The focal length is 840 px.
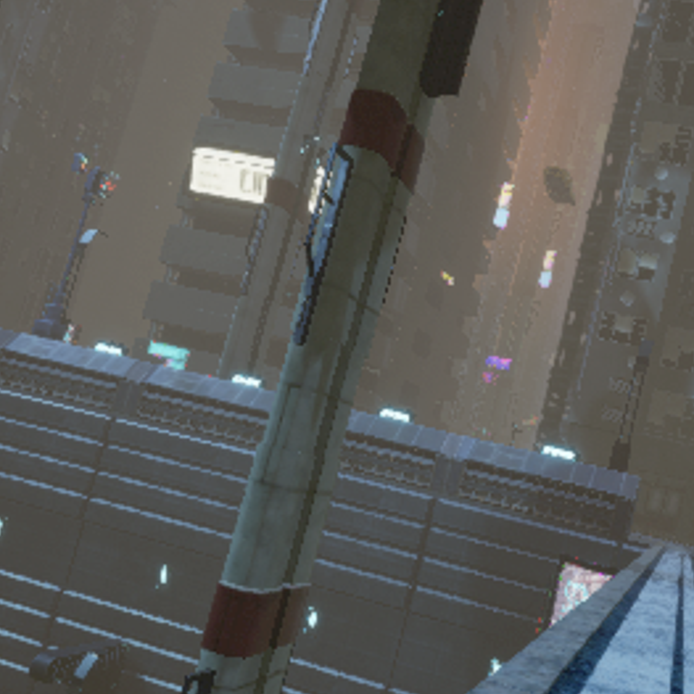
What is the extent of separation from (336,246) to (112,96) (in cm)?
5356

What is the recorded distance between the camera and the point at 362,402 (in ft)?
140

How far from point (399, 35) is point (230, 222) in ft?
105

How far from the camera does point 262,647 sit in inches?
595

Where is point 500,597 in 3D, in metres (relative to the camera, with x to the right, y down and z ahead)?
(4.76, 7.73, 25.18)

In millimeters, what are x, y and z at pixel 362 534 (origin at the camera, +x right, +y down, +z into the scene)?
(675, 6047, 27289)

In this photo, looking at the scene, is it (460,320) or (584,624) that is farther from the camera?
(460,320)

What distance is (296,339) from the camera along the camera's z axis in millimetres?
14994

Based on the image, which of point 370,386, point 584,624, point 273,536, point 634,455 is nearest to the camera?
point 584,624

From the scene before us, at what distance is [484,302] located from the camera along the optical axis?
233 feet

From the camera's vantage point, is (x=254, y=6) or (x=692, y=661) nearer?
(x=692, y=661)

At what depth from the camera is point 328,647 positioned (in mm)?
27206

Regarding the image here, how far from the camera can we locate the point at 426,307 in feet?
158

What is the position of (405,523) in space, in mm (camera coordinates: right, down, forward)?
(1982, 5662, 26819)

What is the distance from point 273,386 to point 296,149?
12749 mm

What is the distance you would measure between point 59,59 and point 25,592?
41221 mm

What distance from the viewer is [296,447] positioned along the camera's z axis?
15.0 m

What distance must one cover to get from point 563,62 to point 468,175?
117 feet

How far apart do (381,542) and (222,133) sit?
88.6ft

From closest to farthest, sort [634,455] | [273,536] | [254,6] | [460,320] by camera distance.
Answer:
[273,536]
[634,455]
[254,6]
[460,320]

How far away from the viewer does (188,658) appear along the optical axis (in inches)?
1135

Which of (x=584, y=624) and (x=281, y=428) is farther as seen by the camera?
(x=281, y=428)

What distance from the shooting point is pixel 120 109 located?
67.4 metres
